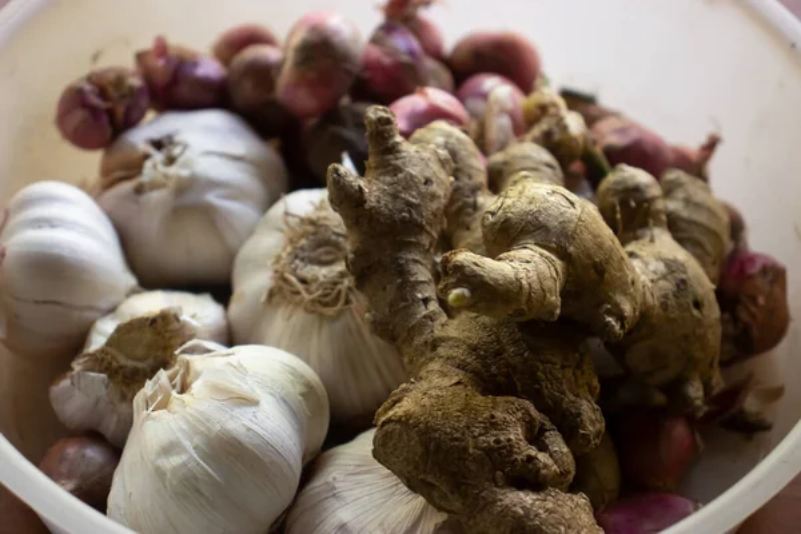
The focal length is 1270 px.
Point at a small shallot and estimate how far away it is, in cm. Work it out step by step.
Pixel: (752, 305)
Opposite edges: (748, 357), (757, 252)
Apparent span = √((757 − 748)² + (357 − 252)²) = 105 px
True span ≈ 3.0 cm
Depth = focal length × true span ÷ apparent span = 1270 × 3.0 ÷ 105 = 36.3 cm
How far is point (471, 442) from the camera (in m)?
0.273
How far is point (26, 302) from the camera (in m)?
0.346
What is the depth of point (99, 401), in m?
0.338
